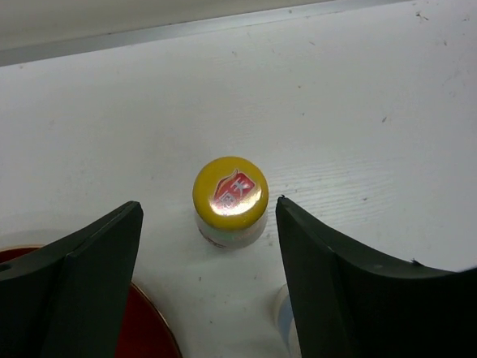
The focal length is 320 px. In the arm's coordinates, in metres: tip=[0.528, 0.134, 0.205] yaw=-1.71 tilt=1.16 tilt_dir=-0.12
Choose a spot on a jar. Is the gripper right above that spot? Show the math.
Jar: pixel (230, 185)
Spot straight below the gripper: (208, 207)
Error right in the picture ≈ 0.011 m
Error up in the picture ≈ 0.008 m
Picture right, in the arm's axes = (cos(yaw), sin(yaw)) = (cos(-1.71), sin(-1.71)) = (-0.139, -0.990)
Picture up, in the arm's axes = (-sin(yaw), cos(yaw)) = (0.990, -0.139)
Move = error right * picture right + error up * picture up = 0.011 * (-0.139, -0.990) + 0.008 * (0.990, -0.139) = (0.006, -0.012) m
New position = tip + move = (0.528, 0.134) + (0.006, -0.012) = (0.534, 0.122) m
Distance to move = sqrt(0.006^2 + (-0.012)^2) = 0.013 m
Lined up (within 0.02 m)? 0.013 < 0.02, so yes
